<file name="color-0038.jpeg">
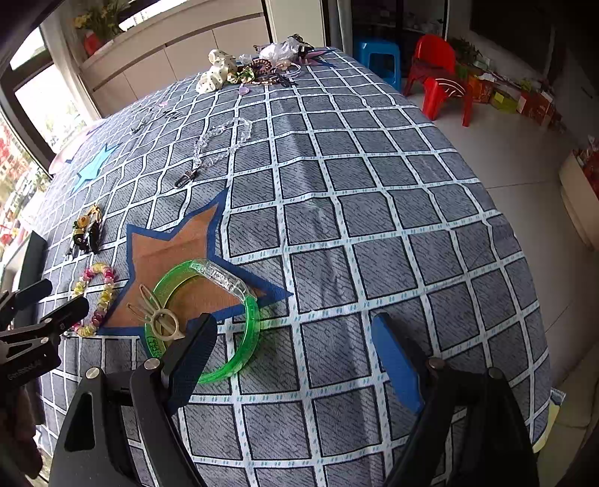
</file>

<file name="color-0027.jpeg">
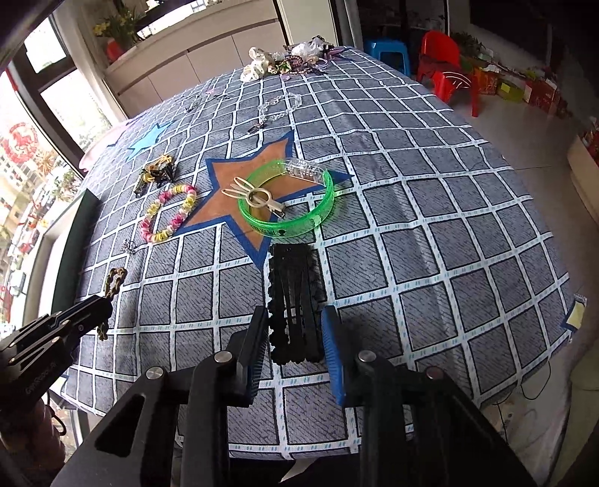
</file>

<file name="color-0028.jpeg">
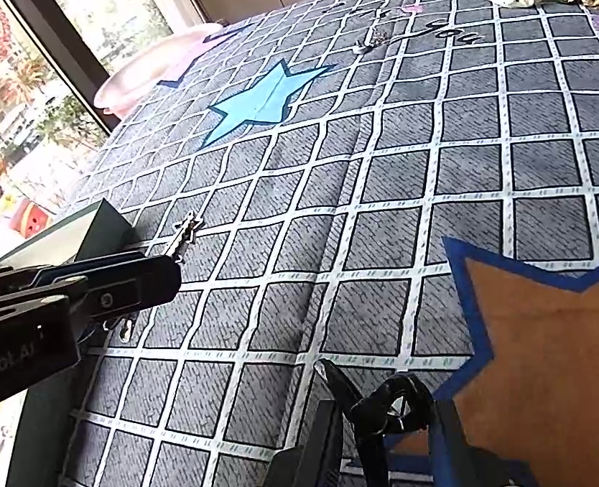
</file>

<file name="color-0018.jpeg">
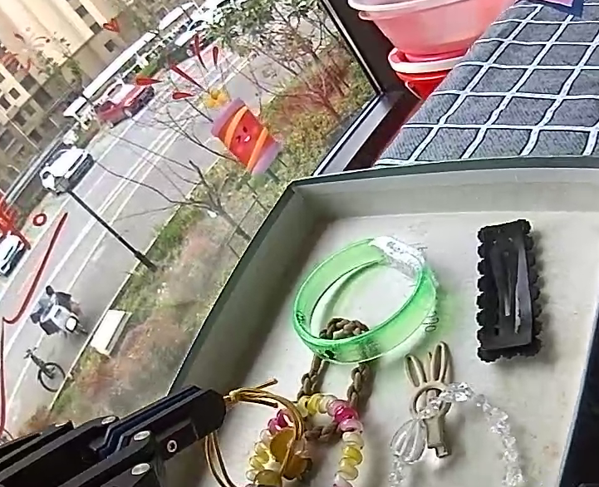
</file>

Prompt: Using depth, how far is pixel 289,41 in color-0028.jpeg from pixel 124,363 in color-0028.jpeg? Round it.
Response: It comes to 15 in.

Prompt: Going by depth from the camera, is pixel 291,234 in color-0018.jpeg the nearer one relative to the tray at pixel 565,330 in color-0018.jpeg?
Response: no

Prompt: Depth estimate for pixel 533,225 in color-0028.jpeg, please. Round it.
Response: 7 in or so.

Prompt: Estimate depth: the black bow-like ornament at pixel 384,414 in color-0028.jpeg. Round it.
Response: It's 4 in away.

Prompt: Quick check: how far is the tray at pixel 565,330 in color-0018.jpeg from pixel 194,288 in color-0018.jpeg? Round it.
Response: Estimated: 35 in.

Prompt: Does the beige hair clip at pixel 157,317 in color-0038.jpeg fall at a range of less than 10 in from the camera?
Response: yes

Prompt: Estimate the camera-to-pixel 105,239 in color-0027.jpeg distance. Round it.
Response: It's roughly 9 in from the lens.

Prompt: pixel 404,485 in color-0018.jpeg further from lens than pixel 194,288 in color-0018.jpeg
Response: no

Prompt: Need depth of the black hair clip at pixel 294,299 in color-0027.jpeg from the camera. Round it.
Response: Around 5 in.

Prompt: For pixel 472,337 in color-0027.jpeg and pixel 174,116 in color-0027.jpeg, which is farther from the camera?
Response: Pixel 174,116 in color-0027.jpeg is more distant.

